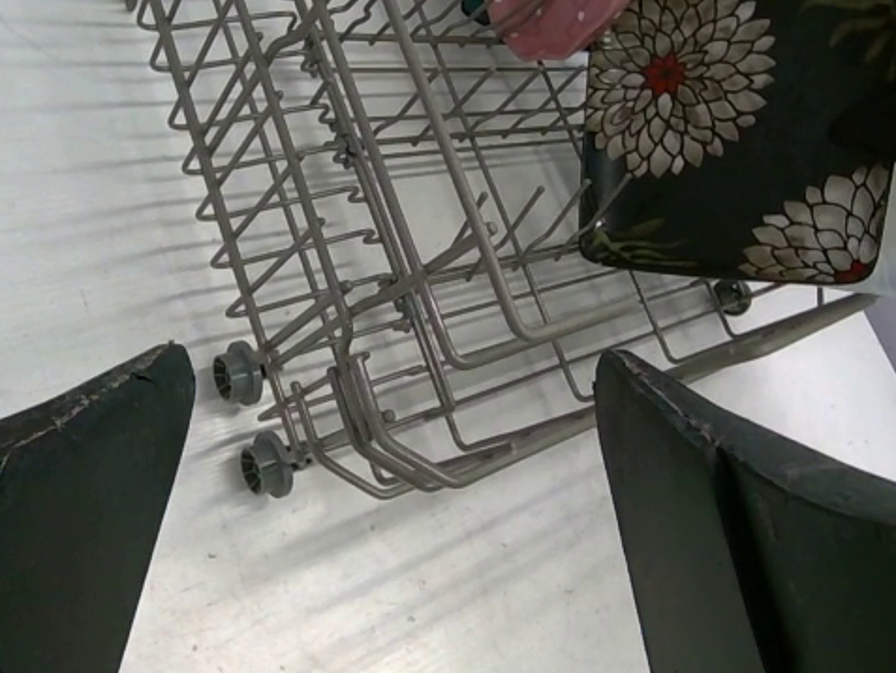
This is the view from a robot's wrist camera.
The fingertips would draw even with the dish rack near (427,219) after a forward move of 0.298 metres.
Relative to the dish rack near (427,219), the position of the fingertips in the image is lower.
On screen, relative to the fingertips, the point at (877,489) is lower.
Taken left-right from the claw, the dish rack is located 0.011 metres right.
